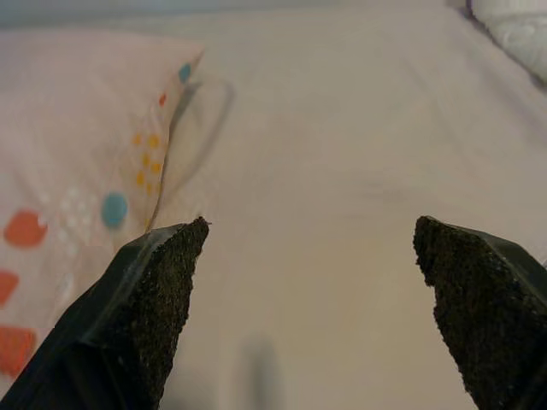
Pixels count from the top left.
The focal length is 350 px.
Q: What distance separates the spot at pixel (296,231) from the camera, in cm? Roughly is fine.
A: The depth is 37 centimeters.
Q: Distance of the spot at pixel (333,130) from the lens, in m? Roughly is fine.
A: I'd say 0.48 meters.
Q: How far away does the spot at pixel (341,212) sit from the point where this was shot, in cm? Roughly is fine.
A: Roughly 38 centimeters.
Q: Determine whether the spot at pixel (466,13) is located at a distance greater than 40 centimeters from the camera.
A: yes
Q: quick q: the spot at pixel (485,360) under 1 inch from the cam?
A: no
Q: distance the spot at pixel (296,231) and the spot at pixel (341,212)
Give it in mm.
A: That's roughly 56 millimeters.
